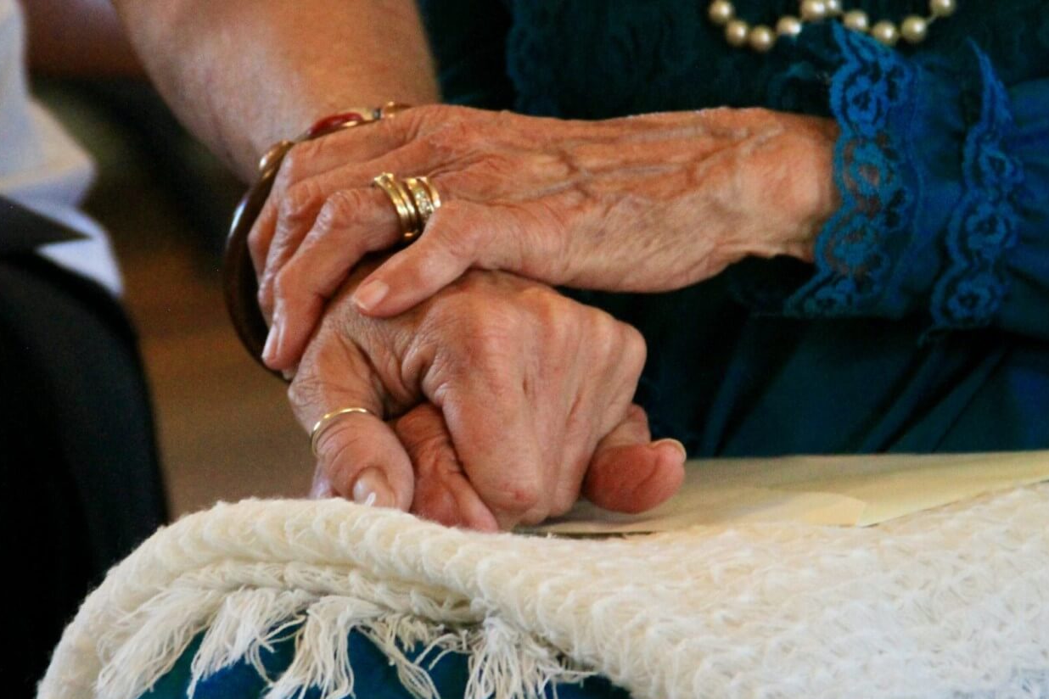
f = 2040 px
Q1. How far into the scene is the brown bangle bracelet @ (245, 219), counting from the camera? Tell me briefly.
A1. Maybe 60.6 centimetres.

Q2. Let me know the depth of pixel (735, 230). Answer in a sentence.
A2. The depth is 56.5 centimetres.

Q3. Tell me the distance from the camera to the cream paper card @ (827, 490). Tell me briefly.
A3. About 51.2 centimetres from the camera.

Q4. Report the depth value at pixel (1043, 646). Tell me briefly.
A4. About 45.5 centimetres.

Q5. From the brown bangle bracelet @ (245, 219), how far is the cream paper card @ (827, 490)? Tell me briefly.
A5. Around 19.8 centimetres, point to point.

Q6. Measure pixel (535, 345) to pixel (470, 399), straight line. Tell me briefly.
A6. About 2.4 centimetres.

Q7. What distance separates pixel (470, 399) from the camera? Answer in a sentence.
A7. The depth is 51.5 centimetres.

